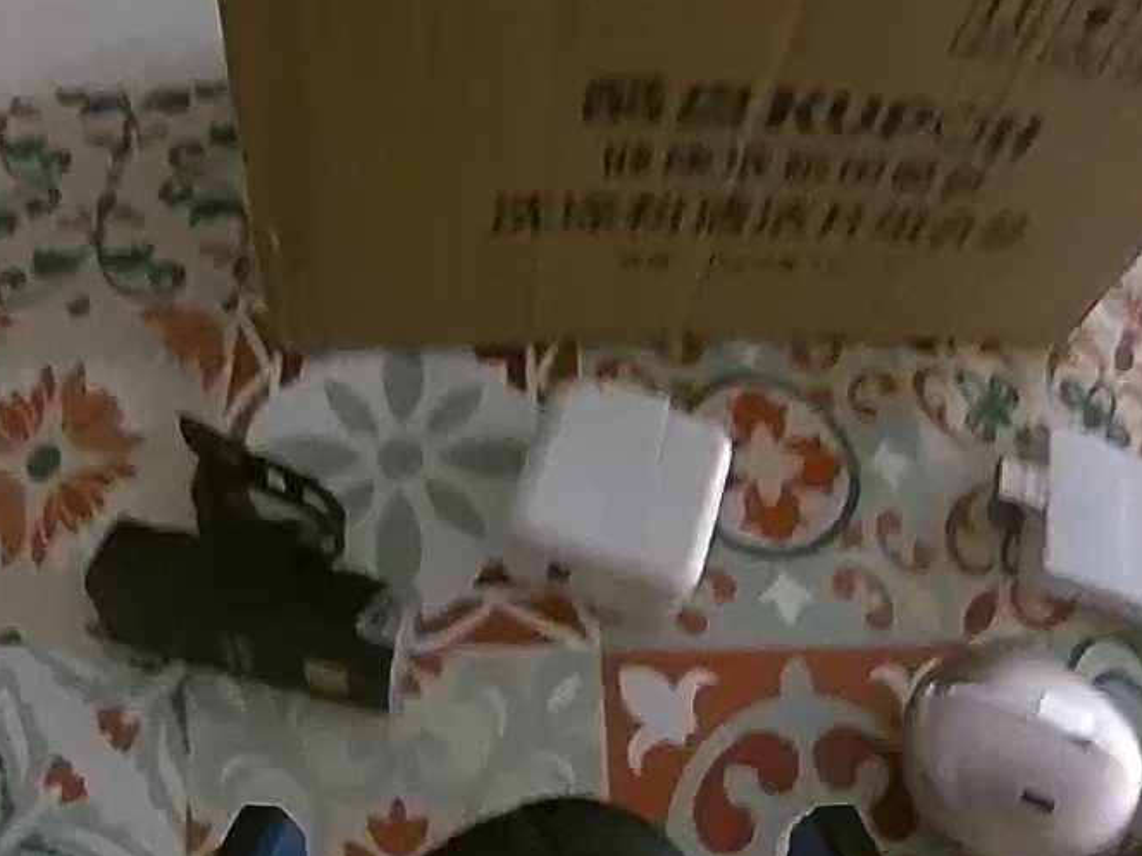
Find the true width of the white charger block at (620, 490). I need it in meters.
Just about 0.043 m.
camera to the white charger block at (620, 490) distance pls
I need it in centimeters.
The white charger block at (620, 490) sits about 22.8 cm away.
